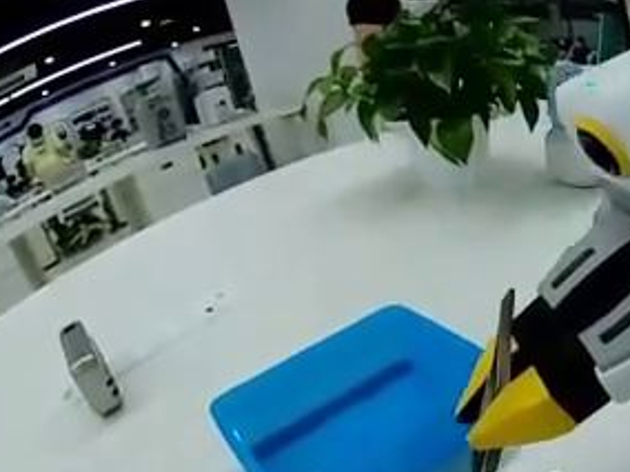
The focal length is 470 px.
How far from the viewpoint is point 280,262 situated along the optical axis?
629 mm

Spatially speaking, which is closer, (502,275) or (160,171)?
(502,275)

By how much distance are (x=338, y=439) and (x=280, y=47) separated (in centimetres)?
318.0

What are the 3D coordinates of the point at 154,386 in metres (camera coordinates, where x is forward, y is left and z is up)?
(0.430, 0.162, -0.144)

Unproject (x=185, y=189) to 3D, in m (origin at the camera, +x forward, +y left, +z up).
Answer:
(2.635, 0.732, 0.296)

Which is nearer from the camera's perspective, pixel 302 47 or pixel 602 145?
pixel 602 145

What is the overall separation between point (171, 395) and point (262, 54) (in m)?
3.23

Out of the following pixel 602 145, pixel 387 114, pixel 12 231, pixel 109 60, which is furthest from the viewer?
pixel 109 60

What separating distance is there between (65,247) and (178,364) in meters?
4.54

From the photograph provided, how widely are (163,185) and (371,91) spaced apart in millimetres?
2091

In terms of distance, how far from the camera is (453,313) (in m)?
0.42

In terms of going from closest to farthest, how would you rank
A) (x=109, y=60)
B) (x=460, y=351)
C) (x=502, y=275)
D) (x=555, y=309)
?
(x=555, y=309) < (x=460, y=351) < (x=502, y=275) < (x=109, y=60)

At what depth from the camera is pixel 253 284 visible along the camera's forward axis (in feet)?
1.92

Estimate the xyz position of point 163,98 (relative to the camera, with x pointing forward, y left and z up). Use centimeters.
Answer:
(304.7, 101.0, 101.0)

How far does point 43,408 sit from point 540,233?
635mm

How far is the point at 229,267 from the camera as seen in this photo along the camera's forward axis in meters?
0.66

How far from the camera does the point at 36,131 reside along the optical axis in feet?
14.46

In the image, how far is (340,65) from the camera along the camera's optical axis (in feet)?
2.48

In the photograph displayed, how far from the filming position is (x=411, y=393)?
33.0 centimetres

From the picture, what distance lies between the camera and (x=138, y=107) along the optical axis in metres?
3.01

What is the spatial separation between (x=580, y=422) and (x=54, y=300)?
34.74 inches

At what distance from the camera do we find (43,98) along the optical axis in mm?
4403

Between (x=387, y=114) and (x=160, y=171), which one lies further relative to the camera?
(x=160, y=171)
